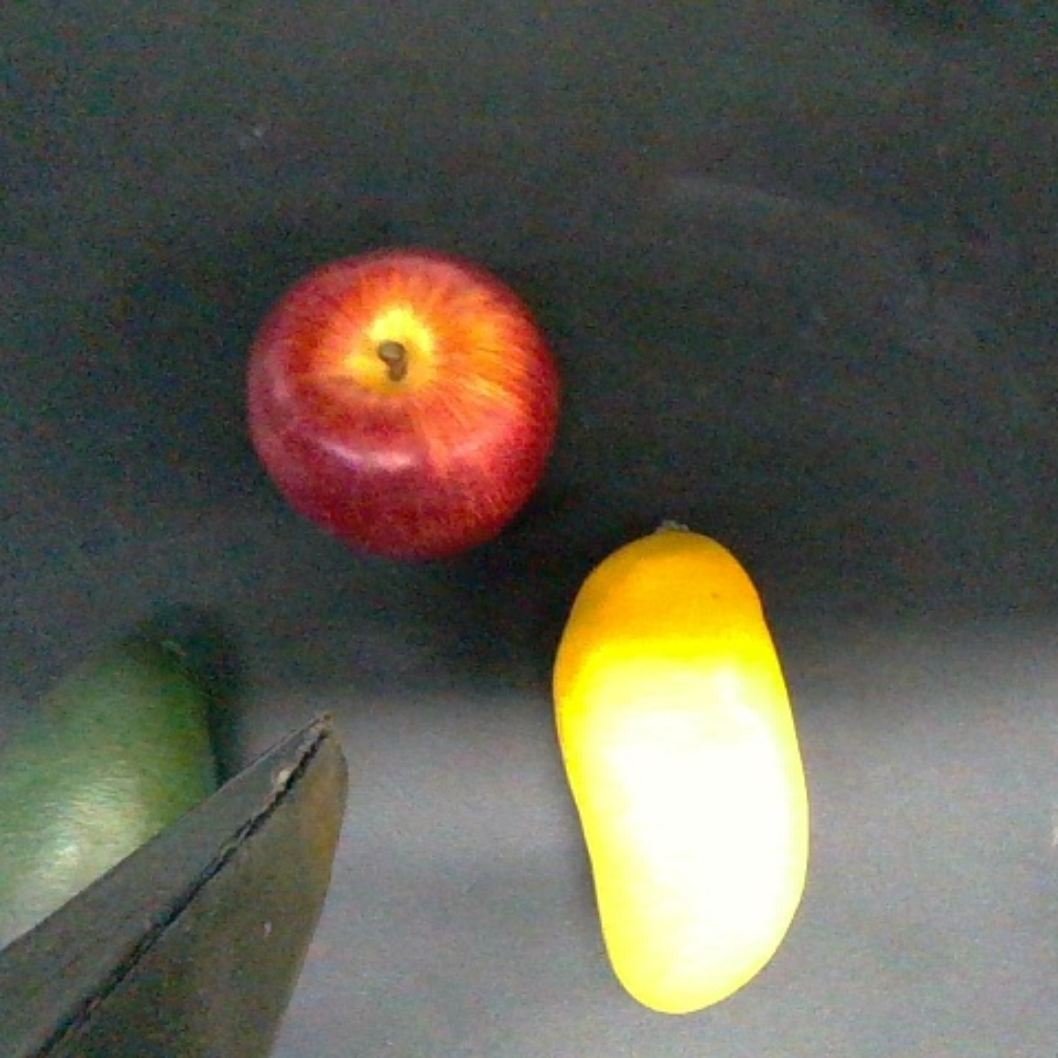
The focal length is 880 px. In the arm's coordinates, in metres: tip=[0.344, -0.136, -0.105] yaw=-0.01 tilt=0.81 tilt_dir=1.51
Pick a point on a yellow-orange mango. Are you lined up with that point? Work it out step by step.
Yellow-orange mango: at (686, 774)
Where the gripper would land if lowered straight down: (624, 766)
Gap right in the picture: about 0.015 m
Gap up in the picture: about -0.002 m
Picture right, in the arm's axes = (cos(yaw), sin(yaw)) = (cos(-0.01), sin(-0.01)) = (1.000, -0.010)
Picture up, in the arm's axes = (-sin(yaw), cos(yaw)) = (0.010, 1.000)
Move = gap right * picture right + gap up * picture up = 0.015 * (1.000, -0.010) + (-0.002) * (0.010, 1.000) = (0.015, -0.002) m
New position = tip + move = (0.344, -0.136) + (0.015, -0.002) = (0.359, -0.138) m
Distance to move = sqrt(0.015^2 + (-0.002)^2) = 0.015 m
Lined up (within 0.02 m)? 0.015 < 0.02, so yes
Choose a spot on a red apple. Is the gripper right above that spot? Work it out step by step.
Red apple: at (400, 400)
Where the gripper would land if lowered straight down: (624, 766)
Gap right in the picture: about -0.056 m
Gap up in the picture: about 0.085 m
Picture right, in the arm's axes = (cos(yaw), sin(yaw)) = (cos(-0.01), sin(-0.01)) = (1.000, -0.010)
Picture up, in the arm's axes = (-sin(yaw), cos(yaw)) = (0.010, 1.000)
Move = gap right * picture right + gap up * picture up = -0.056 * (1.000, -0.010) + 0.085 * (0.010, 1.000) = (-0.055, 0.086) m
New position = tip + move = (0.344, -0.136) + (-0.055, 0.086) = (0.289, -0.050) m
Distance to move = sqrt((-0.055)^2 + 0.086^2) = 0.102 m
Lined up (within 0.02 m)? 0.102 >= 0.02, so no
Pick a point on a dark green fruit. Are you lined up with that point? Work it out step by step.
Dark green fruit: at (69, 794)
Where the gripper would land if lowered straight down: (624, 766)
Gap right in the picture: about -0.124 m
Gap up in the picture: about -0.009 m
Picture right, in the arm's axes = (cos(yaw), sin(yaw)) = (cos(-0.01), sin(-0.01)) = (1.000, -0.010)
Picture up, in the arm's axes = (-sin(yaw), cos(yaw)) = (0.010, 1.000)
Move = gap right * picture right + gap up * picture up = -0.124 * (1.000, -0.010) + (-0.009) * (0.010, 1.000) = (-0.124, -0.008) m
New position = tip + move = (0.344, -0.136) + (-0.124, -0.008) = (0.220, -0.144) m
Distance to move = sqrt((-0.124)^2 + (-0.008)^2) = 0.124 m
Lined up (within 0.02 m)? 0.124 >= 0.02, so no
